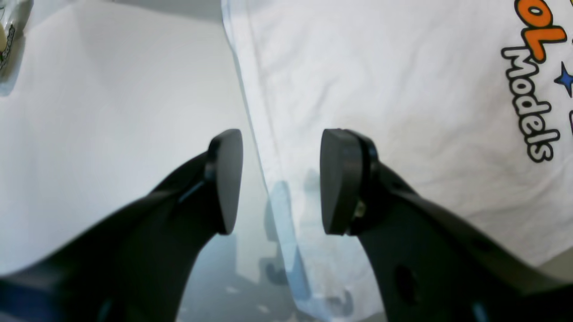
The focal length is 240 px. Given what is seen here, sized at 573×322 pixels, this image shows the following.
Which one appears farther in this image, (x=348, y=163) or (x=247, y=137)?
(x=247, y=137)

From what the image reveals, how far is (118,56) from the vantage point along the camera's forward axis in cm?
23.5

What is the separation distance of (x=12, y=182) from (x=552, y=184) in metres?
0.50

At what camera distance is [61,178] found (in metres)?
0.23

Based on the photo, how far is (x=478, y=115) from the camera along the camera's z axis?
0.22 metres

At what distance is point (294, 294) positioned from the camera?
21.0cm

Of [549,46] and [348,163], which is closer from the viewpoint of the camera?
[348,163]

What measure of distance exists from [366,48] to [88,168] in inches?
11.20

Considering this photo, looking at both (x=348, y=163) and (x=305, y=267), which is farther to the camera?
(x=305, y=267)

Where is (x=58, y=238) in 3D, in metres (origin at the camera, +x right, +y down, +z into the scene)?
(-0.219, 0.071, 0.225)

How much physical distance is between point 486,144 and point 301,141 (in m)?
0.16

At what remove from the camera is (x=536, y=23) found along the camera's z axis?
0.22 metres

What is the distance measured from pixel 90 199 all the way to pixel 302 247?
20.3 centimetres

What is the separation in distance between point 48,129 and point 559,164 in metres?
0.47

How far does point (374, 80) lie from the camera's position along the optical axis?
0.22m

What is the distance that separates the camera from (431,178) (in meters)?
0.21

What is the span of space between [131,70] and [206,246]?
0.18 metres

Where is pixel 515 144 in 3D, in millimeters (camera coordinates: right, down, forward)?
(198, -17, 212)

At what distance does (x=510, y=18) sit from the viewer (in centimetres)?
22.2

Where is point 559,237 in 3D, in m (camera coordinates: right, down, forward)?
(0.229, 0.063, 0.203)

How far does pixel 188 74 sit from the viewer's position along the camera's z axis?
0.758ft
